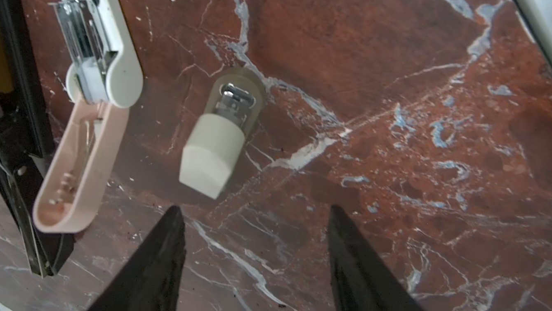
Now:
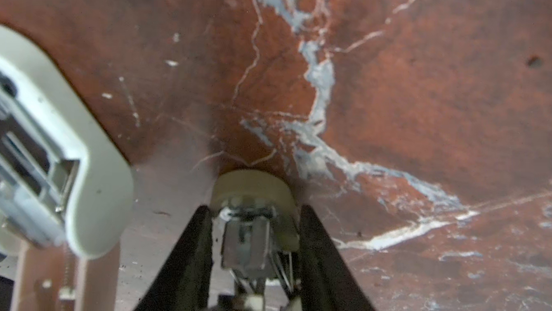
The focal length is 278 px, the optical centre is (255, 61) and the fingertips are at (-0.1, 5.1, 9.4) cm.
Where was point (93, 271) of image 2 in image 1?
[113, 116]
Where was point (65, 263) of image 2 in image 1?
[98, 110]
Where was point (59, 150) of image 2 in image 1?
[109, 44]
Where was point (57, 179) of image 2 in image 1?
[105, 59]
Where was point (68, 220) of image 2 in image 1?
[107, 80]
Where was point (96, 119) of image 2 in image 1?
[130, 34]
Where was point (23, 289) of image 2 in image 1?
[73, 122]
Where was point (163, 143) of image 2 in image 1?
[163, 55]
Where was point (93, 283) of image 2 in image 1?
[112, 122]
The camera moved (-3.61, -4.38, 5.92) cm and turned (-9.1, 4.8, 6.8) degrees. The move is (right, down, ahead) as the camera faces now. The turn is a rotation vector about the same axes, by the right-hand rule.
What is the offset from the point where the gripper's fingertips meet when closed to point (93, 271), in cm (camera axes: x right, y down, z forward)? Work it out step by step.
Same point in image 1: (113, 116)
Lens distortion: small
Corrected for the turn = (113, 116) rotated by (9.1, -4.8, -6.8) degrees = (91, 91)
Shift in y = 91 - 271 = -180 px
Pixels from centre = 91 - 61 = 30 px
Depth = (focal length * move down - pixels from centre * move ahead) / shift = (278 * (-4.38) - 30 * 5.92) / (-180) = (-1217.64 - 177.6) / (-180) = -1395.24 / (-180) = 7.8 cm
Right of the camera ~ -4.5 cm
Down from the camera ~ 5.5 cm
Offset = (right, down, depth) - fingertips = (-4.5, 5.5, 7.8) - (-0.1, 5.1, 9.4) = (-4.4, 0.4, -1.6) cm
Between the fingers? maybe
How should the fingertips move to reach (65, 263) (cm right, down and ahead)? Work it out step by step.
Same point in image 1: (98, 110)
Lens distortion: small
Corrected for the turn = (98, 110) rotated by (9.1, -4.8, -6.8) degrees = (74, 87)
Shift in y = 87 - 263 = -176 px
Pixels from centre = 87 - 61 = 26 px
Depth = (focal length * move down - pixels from centre * move ahead) / shift = (278 * (-4.38) - 26 * 5.92) / (-176) = (-1217.64 - 153.92) / (-176) = -1371.56 / (-176) = 7.8 cm
Right of the camera ~ -5.3 cm
Down from the camera ~ 5.3 cm
Offset = (right, down, depth) - fingertips = (-5.3, 5.3, 7.8) - (-0.1, 5.1, 9.4) = (-5.2, 0.2, -1.6) cm
Between the fingers? no
